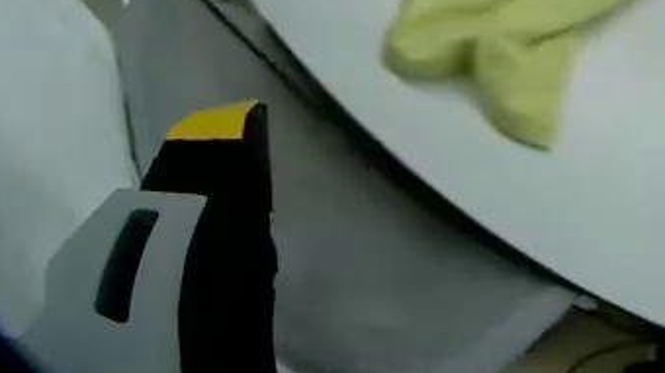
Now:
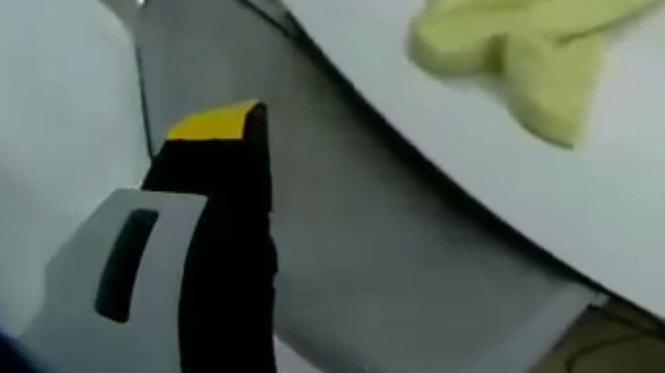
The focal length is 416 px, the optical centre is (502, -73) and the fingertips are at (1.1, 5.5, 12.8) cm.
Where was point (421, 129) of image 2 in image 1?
[395, 134]
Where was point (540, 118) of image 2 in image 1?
[513, 120]
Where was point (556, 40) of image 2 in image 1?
[526, 41]
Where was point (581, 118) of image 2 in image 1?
[555, 120]
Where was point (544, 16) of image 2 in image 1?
[514, 18]
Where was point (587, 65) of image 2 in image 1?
[559, 66]
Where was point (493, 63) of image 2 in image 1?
[464, 67]
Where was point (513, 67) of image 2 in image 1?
[484, 70]
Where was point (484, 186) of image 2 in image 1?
[459, 189]
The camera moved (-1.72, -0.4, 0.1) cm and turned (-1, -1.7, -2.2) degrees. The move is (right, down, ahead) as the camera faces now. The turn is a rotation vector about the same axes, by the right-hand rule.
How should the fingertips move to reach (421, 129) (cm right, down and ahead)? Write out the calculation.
Match in image 1: (395, 134)
Lens distortion: too large to triangulate
Depth ≈ 29.6 cm
Right of the camera ≈ -6.4 cm
Down from the camera ≈ 16.0 cm
Offset = (right, down, depth) - fingertips = (-6.4, 16.0, 29.6) - (1.1, 5.5, 12.8) = (-7.5, 10.5, 16.8) cm
Is that point where the fingertips would close? no
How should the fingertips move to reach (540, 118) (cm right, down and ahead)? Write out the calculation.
Match in image 1: (513, 120)
Lens distortion: too large to triangulate
Depth ≈ 27.9 cm
Right of the camera ≈ 2.8 cm
Down from the camera ≈ 13.9 cm
Offset = (right, down, depth) - fingertips = (2.8, 13.9, 27.9) - (1.1, 5.5, 12.8) = (1.7, 8.4, 15.1) cm
Is that point where the fingertips would close? no
